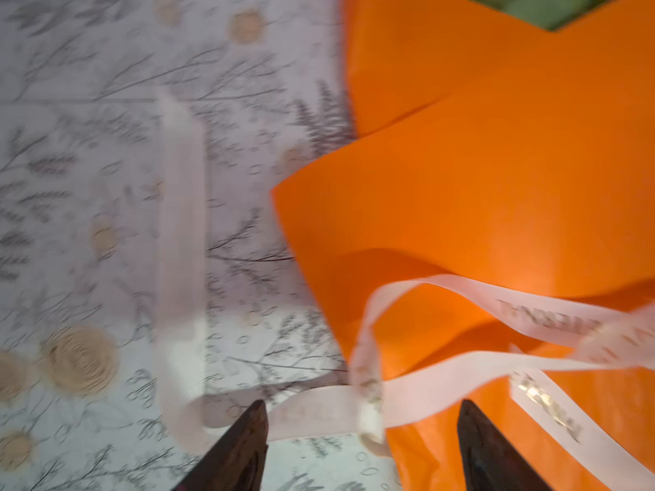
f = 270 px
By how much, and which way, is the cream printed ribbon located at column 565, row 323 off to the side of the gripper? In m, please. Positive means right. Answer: 0.123
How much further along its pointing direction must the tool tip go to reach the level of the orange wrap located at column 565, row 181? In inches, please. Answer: 3.9
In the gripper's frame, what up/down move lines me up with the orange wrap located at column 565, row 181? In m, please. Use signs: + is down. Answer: -0.053
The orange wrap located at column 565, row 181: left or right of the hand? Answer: right
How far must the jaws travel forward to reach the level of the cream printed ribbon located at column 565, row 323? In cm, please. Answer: 6.8
